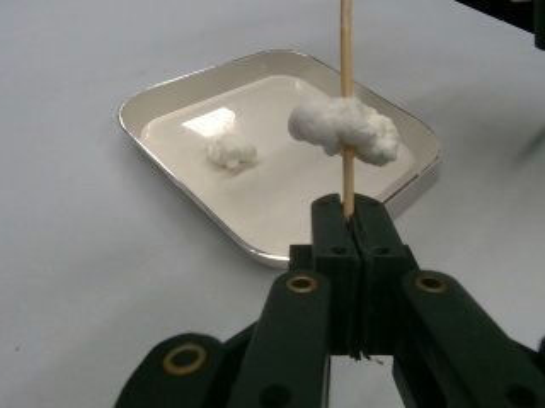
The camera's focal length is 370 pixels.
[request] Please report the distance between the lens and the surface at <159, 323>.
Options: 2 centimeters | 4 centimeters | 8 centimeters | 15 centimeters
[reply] 15 centimeters
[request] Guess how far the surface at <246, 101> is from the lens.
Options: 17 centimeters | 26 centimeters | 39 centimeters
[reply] 26 centimeters
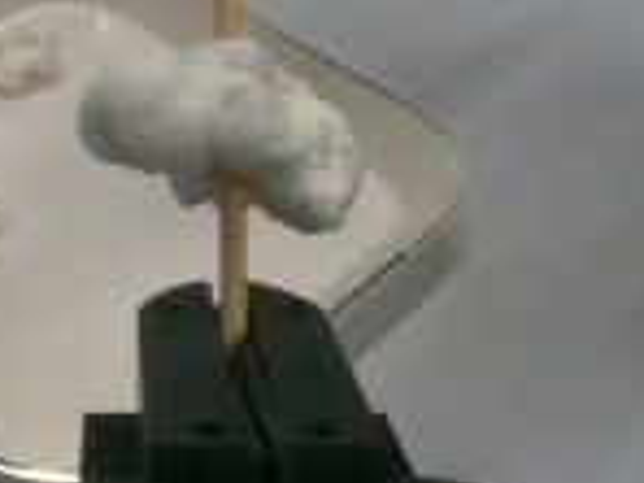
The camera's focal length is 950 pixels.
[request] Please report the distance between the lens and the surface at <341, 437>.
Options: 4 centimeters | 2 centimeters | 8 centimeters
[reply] 8 centimeters
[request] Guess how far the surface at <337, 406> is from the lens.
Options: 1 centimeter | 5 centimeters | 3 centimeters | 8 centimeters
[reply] 8 centimeters
